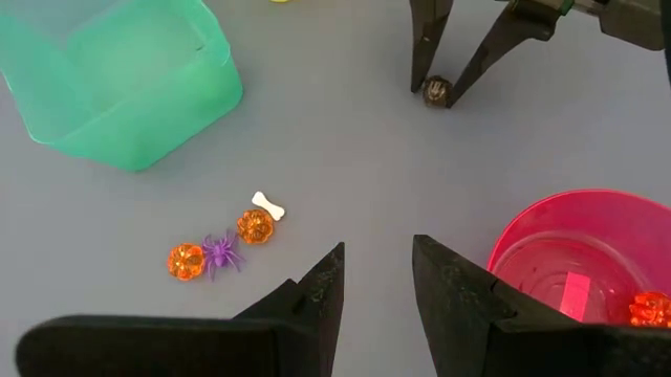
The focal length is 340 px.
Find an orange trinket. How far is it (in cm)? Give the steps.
Pixel: (185, 263)
Endpoints: (185, 243), (185, 280)
Size in pixels = 280 - 243 = 37 px
True size ≈ 2.3 cm
Distance from the camera = focal length * true size / size in pixels = 340 * 2.3 / 37 = 21.1 cm
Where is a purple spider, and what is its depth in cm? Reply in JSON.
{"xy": [220, 247], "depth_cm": 22.4}
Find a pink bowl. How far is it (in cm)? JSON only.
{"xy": [581, 254], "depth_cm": 20.1}
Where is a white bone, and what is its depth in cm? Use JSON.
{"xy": [276, 211], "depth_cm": 23.1}
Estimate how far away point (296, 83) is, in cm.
26.4
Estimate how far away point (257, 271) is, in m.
0.22
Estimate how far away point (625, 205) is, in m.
0.17
